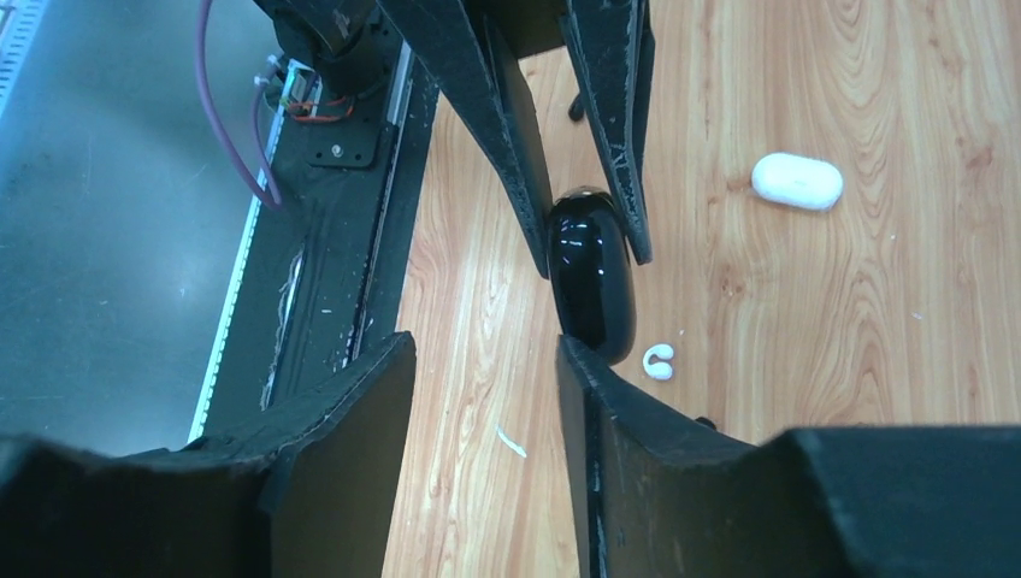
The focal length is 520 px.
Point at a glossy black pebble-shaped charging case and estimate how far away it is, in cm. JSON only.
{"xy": [590, 259], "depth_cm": 14.1}
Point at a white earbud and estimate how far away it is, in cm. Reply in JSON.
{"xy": [657, 370], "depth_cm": 39.7}
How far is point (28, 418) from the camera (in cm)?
47.2
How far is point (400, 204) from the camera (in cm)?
48.3
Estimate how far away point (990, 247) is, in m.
0.395
